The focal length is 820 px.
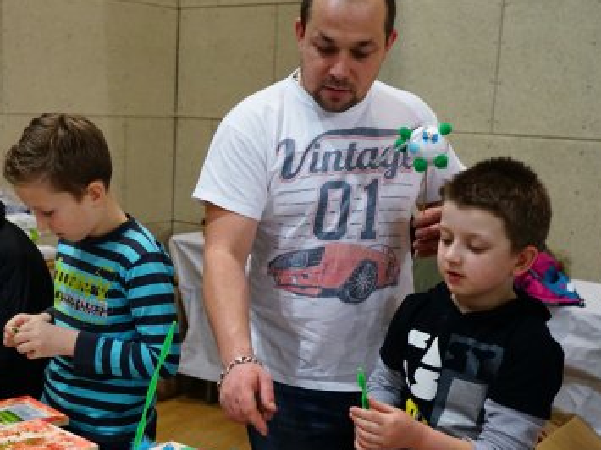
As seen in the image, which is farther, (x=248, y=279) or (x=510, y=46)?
(x=510, y=46)

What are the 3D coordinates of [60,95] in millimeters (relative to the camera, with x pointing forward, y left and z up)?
(4351, 1286, 694)

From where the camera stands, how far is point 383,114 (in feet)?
6.06

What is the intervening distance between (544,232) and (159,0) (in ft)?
12.5

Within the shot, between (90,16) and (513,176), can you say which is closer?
(513,176)

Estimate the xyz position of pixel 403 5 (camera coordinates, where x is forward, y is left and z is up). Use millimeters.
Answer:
(4132, -491, 1057)

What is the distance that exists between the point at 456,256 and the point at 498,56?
2.52m

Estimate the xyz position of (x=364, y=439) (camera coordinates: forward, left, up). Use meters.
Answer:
(1.38, -0.11, -0.36)

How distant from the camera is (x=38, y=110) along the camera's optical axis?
4.23m

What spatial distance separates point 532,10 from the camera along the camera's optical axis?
12.4ft

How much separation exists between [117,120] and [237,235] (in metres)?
3.22

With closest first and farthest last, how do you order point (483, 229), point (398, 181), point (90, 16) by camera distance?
point (483, 229)
point (398, 181)
point (90, 16)

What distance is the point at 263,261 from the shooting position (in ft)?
6.00

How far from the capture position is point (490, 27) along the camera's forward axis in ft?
12.7

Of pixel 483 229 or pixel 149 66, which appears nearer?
pixel 483 229

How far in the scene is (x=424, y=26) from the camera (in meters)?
4.07

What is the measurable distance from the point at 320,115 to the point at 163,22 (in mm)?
3438

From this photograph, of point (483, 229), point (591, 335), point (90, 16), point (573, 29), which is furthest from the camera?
point (90, 16)

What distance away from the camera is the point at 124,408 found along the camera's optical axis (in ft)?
6.16

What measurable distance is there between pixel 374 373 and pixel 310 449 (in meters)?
0.24

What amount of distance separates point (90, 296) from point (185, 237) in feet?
7.50

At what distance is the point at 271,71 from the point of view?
15.4ft

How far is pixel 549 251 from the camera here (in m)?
3.71
